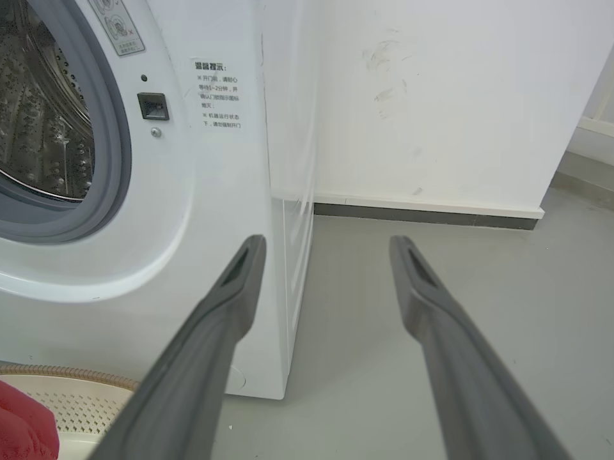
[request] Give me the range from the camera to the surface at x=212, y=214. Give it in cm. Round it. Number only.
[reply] 31
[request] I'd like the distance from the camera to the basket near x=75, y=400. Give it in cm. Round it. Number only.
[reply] 45
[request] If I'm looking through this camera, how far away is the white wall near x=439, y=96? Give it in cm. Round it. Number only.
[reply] 77
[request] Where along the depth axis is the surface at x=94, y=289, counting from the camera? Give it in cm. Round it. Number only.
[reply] 41
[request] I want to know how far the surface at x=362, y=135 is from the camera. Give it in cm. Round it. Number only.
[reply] 85
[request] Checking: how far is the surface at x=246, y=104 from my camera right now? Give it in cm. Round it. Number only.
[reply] 24
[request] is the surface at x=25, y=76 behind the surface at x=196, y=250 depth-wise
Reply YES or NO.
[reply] YES.
